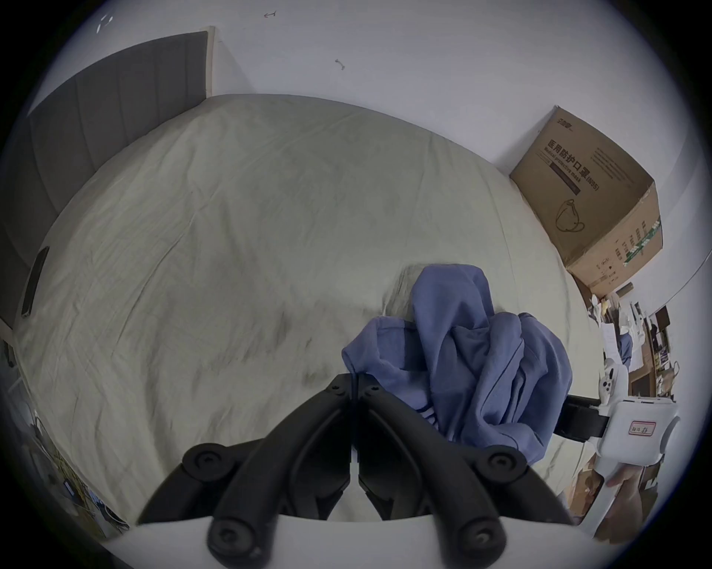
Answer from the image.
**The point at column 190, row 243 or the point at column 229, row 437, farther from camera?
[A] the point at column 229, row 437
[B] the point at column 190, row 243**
B

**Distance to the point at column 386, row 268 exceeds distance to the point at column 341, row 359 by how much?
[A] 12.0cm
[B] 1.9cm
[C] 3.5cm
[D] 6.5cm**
D

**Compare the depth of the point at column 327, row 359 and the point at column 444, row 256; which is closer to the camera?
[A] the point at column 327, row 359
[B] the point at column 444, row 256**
A

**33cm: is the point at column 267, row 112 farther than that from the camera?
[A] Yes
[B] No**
A

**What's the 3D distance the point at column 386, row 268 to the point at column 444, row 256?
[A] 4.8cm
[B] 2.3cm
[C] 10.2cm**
C

